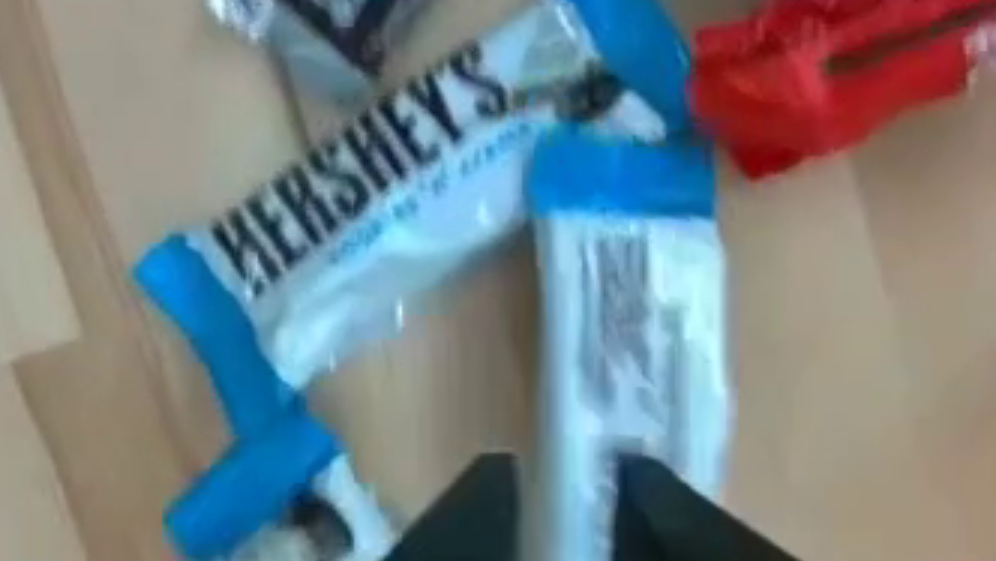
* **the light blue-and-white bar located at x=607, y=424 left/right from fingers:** right 7 mm
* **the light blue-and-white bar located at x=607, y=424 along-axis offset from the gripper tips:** 40 mm
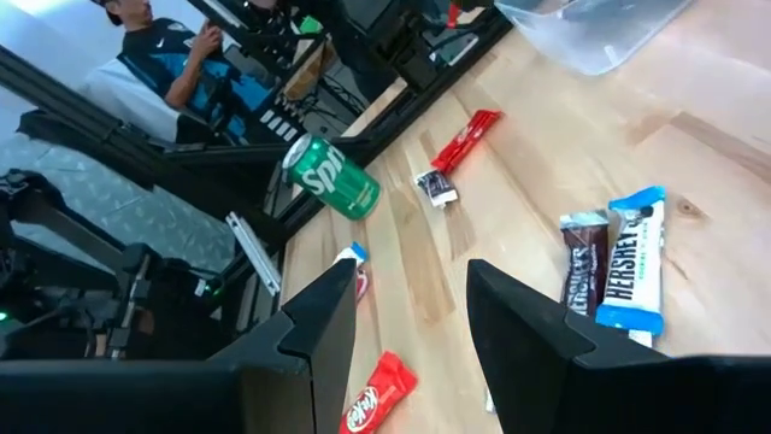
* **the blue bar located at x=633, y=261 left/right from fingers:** right 136 mm
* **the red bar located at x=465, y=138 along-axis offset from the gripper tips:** 340 mm
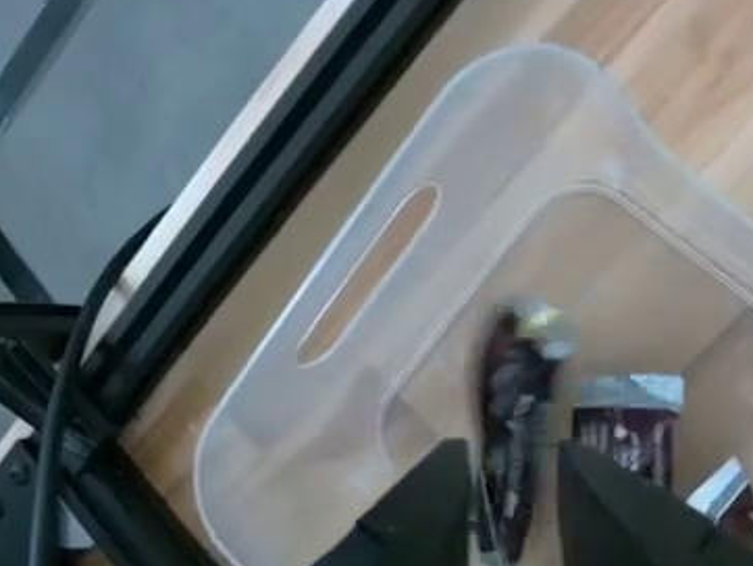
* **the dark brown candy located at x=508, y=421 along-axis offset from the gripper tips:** 79 mm
